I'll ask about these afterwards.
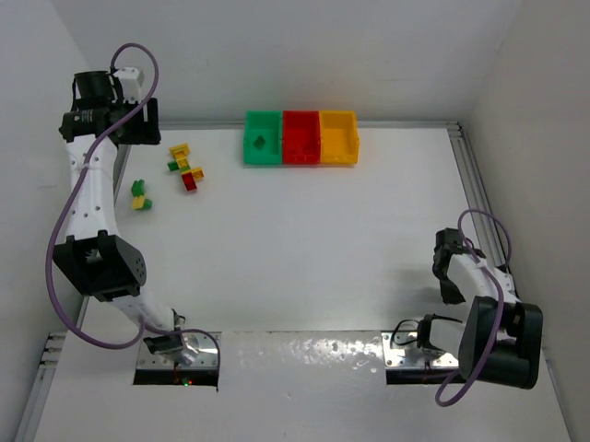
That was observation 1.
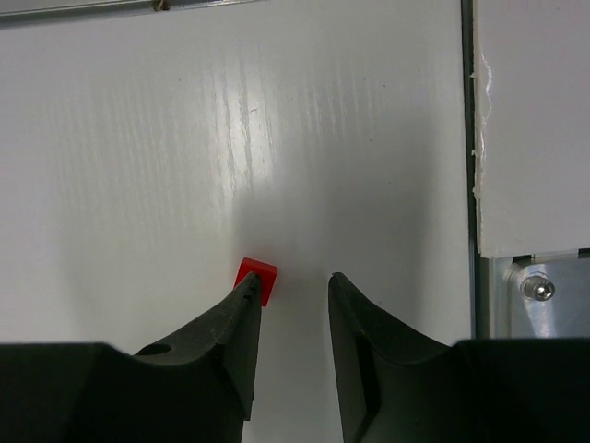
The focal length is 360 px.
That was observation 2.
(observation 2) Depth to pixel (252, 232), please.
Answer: about 0.158 m
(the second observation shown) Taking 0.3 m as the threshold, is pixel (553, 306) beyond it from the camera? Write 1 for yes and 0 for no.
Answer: 0
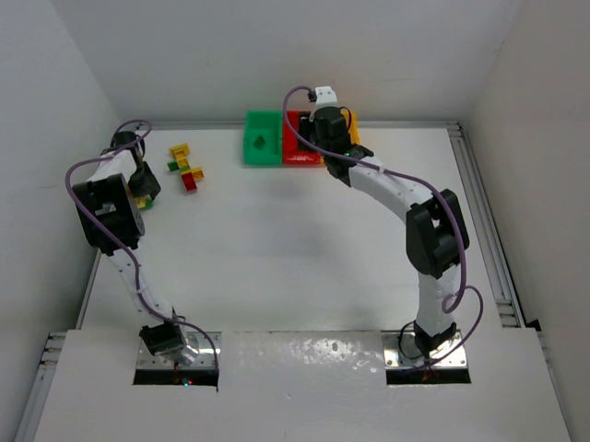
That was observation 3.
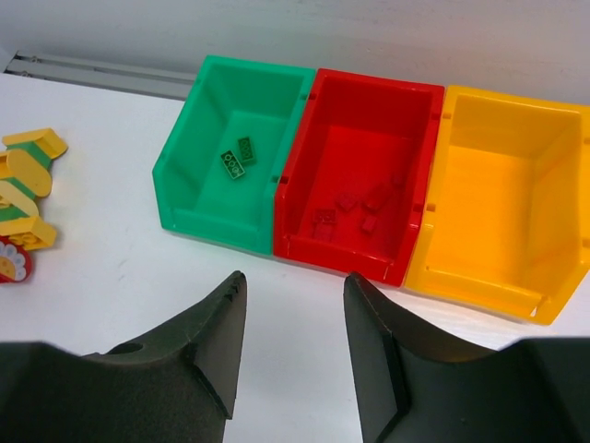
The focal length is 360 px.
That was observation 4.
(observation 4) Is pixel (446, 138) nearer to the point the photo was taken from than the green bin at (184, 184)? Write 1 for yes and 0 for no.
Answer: 1
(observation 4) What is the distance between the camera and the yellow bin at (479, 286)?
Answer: about 0.294 m
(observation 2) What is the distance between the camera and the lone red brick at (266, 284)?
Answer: about 0.159 m
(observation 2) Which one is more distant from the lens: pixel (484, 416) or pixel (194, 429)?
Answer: pixel (194, 429)
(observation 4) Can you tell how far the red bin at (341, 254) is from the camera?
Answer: about 0.321 m
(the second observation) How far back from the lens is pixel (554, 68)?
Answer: about 0.142 m
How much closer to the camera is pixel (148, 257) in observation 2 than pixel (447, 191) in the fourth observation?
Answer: 0.210 m
